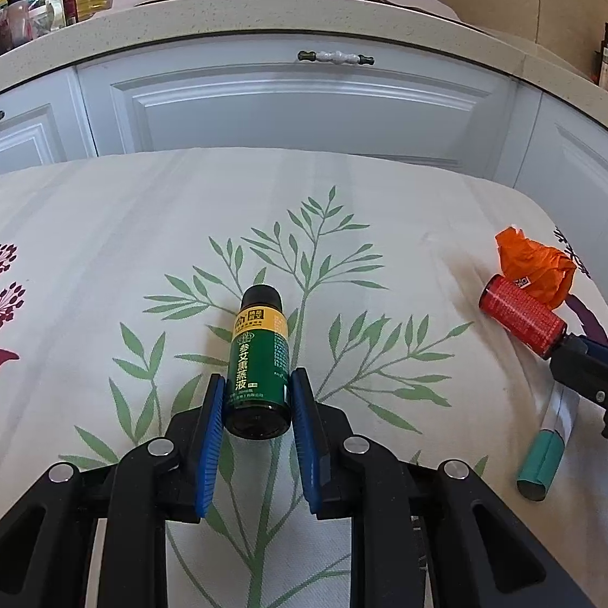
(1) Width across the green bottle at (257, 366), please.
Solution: Close to 0.9 in.
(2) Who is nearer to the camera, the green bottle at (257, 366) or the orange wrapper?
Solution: Closer: the green bottle
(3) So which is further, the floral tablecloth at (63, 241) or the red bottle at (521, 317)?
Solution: I think the floral tablecloth.
